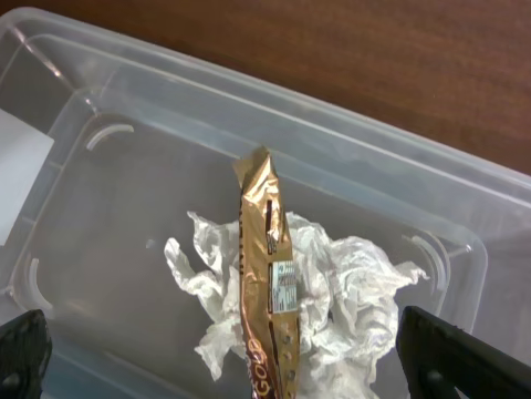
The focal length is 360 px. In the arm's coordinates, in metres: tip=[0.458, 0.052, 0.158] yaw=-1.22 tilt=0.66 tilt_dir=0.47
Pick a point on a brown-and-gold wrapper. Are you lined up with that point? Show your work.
Brown-and-gold wrapper: at (268, 273)
Going straight down, the gripper lands at: (242, 299)
Offset right in the image ≈ 0.015 m
Offset up in the image ≈ 0.015 m
Image right, in the arm's axes = (cos(yaw), sin(yaw)) = (cos(-1.22), sin(-1.22)) = (0.344, -0.939)
Image up, in the arm's axes = (-sin(yaw), cos(yaw)) = (0.939, 0.344)
Move = offset right * image right + offset up * image up = 0.015 * (0.344, -0.939) + 0.015 * (0.939, 0.344) = (0.019, -0.009) m
Target = tip + move = (0.458, 0.052) + (0.019, -0.009) = (0.477, 0.043) m
Distance to move = sqrt(0.019^2 + (-0.009)^2) = 0.021 m
Lined up (within 0.02 m)? 0.021 >= 0.02, so no
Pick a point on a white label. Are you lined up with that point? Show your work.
White label: at (283, 293)
Going straight down, the gripper lands at: (242, 299)
Offset right in the image ≈ 0.024 m
Offset up in the image ≈ 0.003 m
Image right, in the arm's axes = (cos(yaw), sin(yaw)) = (cos(-1.22), sin(-1.22)) = (0.344, -0.939)
Image up, in the arm's axes = (-sin(yaw), cos(yaw)) = (0.939, 0.344)
Move = offset right * image right + offset up * image up = 0.024 * (0.344, -0.939) + 0.003 * (0.939, 0.344) = (0.011, -0.022) m
Target = tip + move = (0.458, 0.052) + (0.011, -0.022) = (0.469, 0.030) m
Distance to move = sqrt(0.011^2 + (-0.022)^2) = 0.025 m
Lined up (within 0.02 m)? 0.025 >= 0.02, so no
